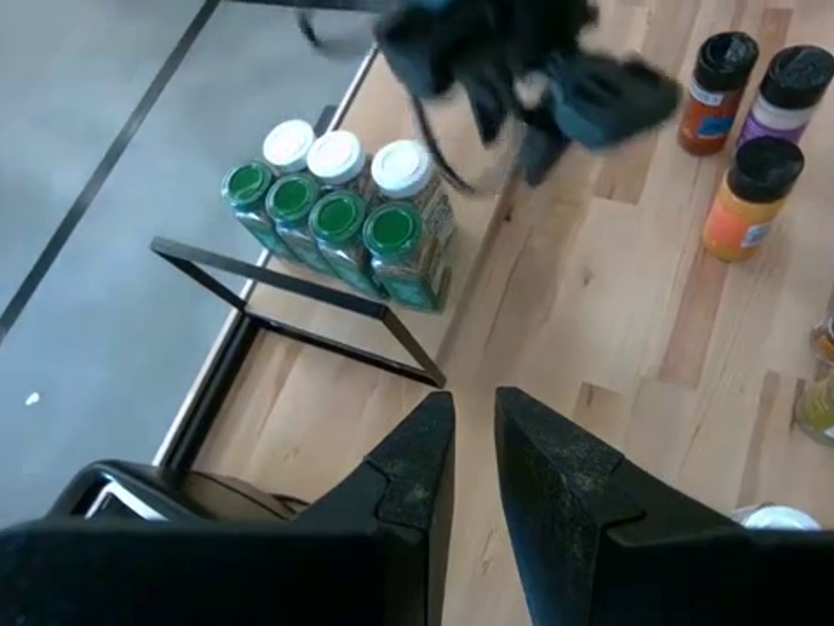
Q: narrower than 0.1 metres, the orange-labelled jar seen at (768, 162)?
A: Yes
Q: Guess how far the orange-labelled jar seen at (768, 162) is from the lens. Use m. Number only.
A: 0.395
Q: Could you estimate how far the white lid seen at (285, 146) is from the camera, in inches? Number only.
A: 18.0
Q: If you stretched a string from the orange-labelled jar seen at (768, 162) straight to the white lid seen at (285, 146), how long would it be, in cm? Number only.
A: 36.2
